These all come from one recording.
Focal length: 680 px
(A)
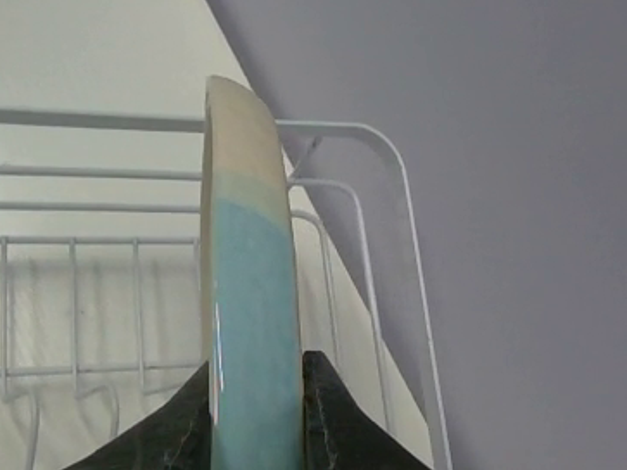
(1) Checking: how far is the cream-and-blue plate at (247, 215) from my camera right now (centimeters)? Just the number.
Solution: 11.8
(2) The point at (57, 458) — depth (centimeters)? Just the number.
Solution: 30.0
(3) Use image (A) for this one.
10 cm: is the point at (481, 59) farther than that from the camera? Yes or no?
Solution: yes
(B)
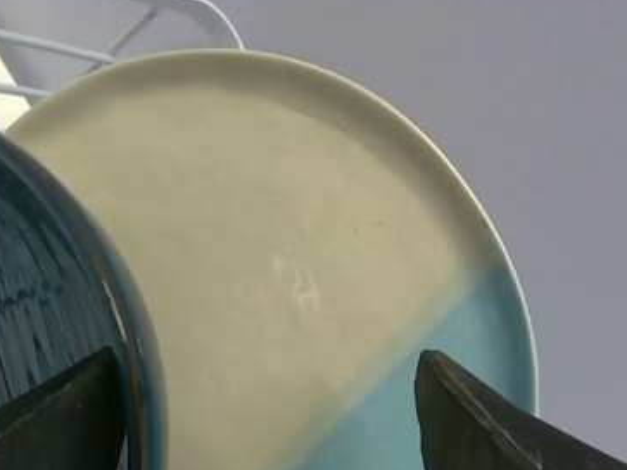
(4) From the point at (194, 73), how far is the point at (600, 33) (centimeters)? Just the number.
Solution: 12.2
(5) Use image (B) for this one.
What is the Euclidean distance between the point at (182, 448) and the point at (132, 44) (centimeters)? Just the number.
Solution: 16.5
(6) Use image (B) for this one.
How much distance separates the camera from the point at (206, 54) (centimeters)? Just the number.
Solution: 21.3
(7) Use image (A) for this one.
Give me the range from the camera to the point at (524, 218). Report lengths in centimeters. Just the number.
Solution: 25.6
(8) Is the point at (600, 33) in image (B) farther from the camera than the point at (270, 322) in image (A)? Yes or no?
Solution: yes
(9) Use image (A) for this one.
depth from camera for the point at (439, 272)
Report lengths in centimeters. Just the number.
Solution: 31.4
